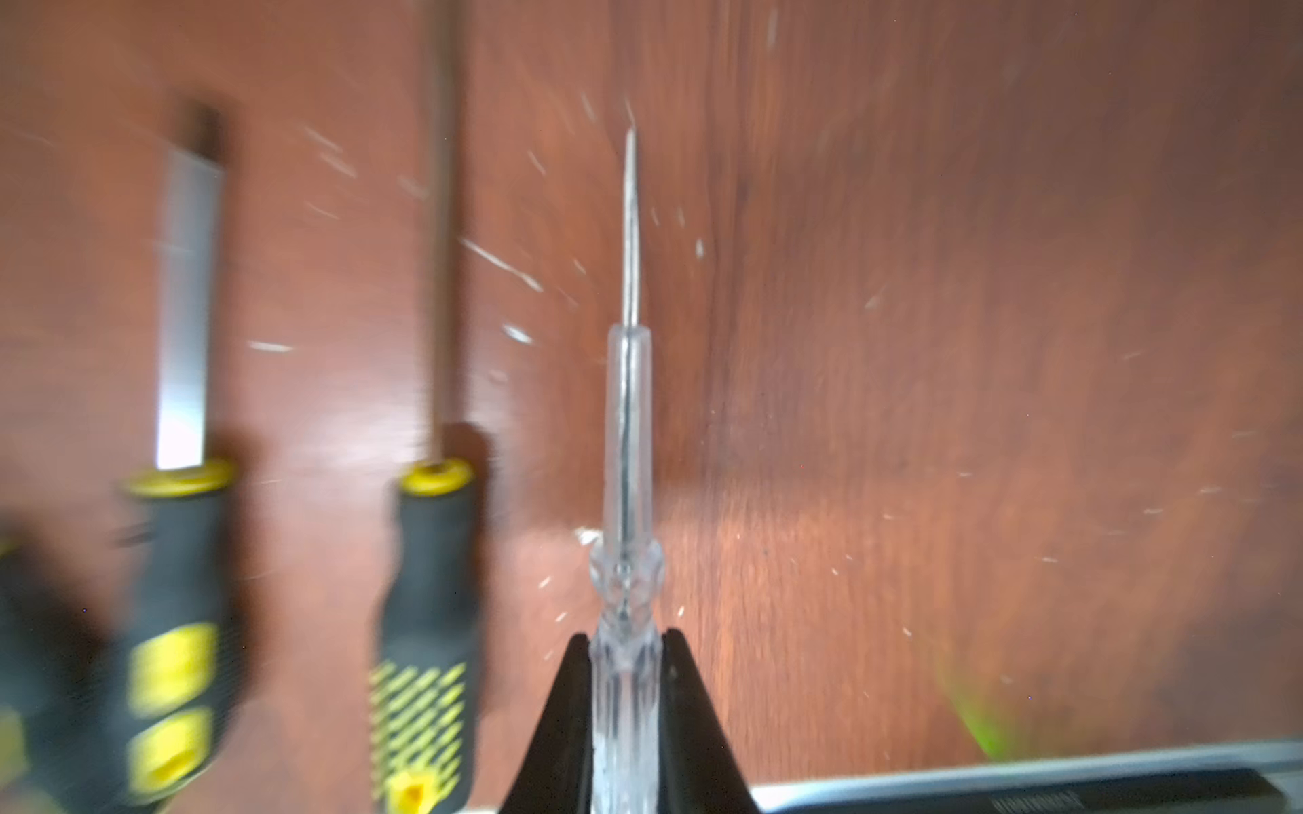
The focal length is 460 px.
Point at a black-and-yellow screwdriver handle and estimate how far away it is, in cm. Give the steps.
Position in the image: (427, 648)
Endpoints: (379, 636), (480, 636)
Span in the image = 480 - 379 = 101 px
Actual span ≈ 2.3 cm
Depth = focal length · actual span / span in the image = 460 · 2.3 / 101 = 10.5 cm
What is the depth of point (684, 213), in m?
0.104
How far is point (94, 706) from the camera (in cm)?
11.6
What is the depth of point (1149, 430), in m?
0.134
